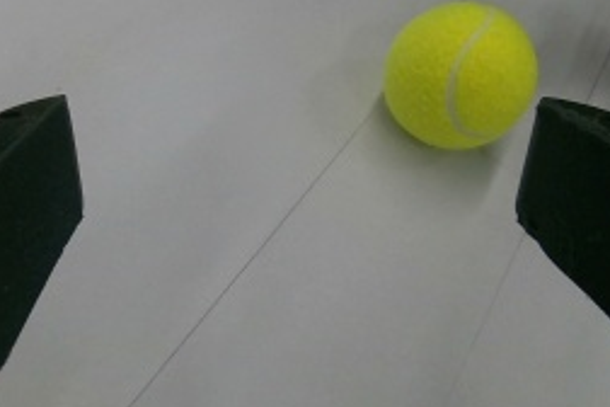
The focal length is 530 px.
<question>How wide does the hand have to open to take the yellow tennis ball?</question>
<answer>62 millimeters.</answer>
